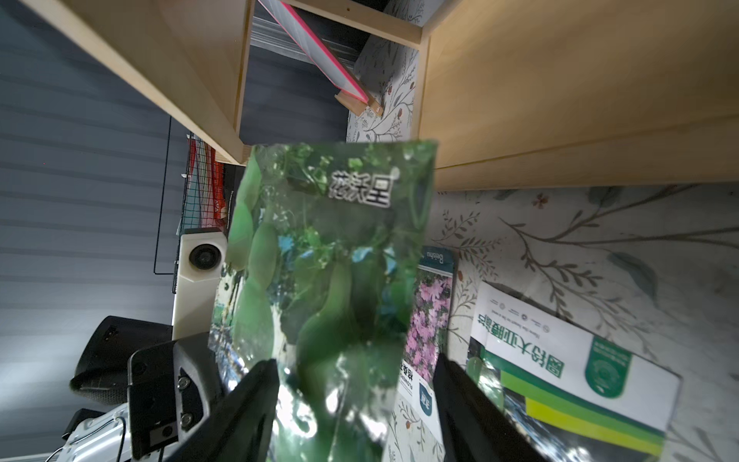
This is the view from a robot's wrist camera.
[INFO] the surface at (566, 236) distance to camera: 15 cm
[INFO] the surface at (451, 113) distance to camera: 24 cm
[INFO] the surface at (631, 360) distance to camera: 12 cm
